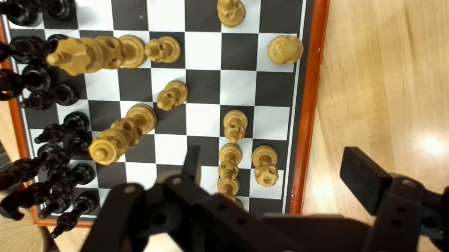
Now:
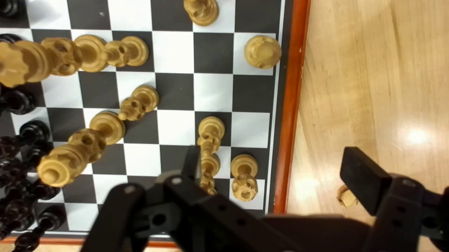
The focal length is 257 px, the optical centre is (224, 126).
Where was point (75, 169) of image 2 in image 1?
[120, 150]
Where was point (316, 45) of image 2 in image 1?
[333, 45]
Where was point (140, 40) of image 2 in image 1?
[174, 40]
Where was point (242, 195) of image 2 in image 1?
[264, 181]
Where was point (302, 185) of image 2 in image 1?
[318, 178]
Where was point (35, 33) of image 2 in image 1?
[82, 34]
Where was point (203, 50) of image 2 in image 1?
[230, 49]
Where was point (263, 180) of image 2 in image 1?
[282, 171]
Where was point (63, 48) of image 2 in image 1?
[111, 45]
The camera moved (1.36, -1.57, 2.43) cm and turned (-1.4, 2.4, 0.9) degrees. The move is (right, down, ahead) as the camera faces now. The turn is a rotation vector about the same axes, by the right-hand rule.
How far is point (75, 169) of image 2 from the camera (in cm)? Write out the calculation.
In image 1: (120, 150)
Lens distortion: small
Without the rotation = (120, 150) rotated by (1.4, -2.4, -0.9) degrees = (108, 146)
Parallax in x = 108 − 75 = 33 px
Pixels from centre = 108 − 224 = -116 px
Depth = (focal length × move right − pixels from centre × move ahead) ÷ parallax = (257 × 1.36 − (-116) × 2.43) ÷ 33 = (349.52 − (-281.88)) ÷ 33 = 631.4 ÷ 33 = 19.1 cm
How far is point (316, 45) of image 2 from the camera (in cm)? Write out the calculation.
In image 1: (333, 45)
Lens distortion: small
Without the rotation = (333, 45) rotated by (1.4, -2.4, -0.9) degrees = (320, 38)
Parallax in y = 38 − 45 = -7 px, too small to triangulate
Depth ≈ 26.7 cm
